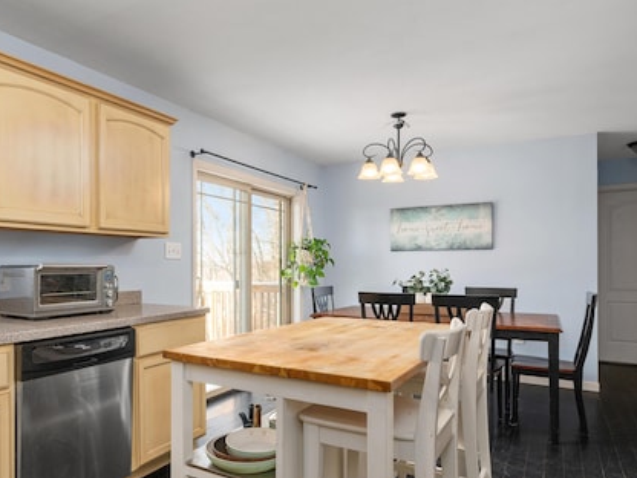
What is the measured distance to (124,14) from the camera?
7.65 ft

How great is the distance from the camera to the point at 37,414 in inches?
74.0

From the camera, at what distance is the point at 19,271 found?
87.7 inches

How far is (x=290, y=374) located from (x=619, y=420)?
3.41m

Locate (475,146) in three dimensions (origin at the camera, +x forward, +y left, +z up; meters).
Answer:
(5.16, -1.61, 0.95)

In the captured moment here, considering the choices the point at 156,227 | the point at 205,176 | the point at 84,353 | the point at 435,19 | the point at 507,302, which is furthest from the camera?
the point at 507,302

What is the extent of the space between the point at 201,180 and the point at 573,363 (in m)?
3.21

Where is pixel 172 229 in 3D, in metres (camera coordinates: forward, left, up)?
(3.54, 1.12, 0.07)

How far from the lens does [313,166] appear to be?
19.0ft

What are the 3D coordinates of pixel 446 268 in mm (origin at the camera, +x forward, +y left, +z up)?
(5256, -1357, -333)

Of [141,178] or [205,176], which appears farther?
[205,176]

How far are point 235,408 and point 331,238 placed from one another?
2.70 m

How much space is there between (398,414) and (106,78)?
276 cm

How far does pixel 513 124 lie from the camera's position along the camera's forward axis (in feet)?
14.4

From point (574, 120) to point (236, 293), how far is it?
332 cm

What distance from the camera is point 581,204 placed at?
4759mm

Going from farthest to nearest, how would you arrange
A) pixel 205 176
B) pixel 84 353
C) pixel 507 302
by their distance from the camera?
pixel 507 302
pixel 205 176
pixel 84 353

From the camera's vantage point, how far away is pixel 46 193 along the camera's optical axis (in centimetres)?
232

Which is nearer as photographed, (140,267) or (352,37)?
(352,37)

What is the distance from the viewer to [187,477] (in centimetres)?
158

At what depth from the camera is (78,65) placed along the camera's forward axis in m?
2.89

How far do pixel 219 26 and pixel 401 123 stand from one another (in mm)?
2082
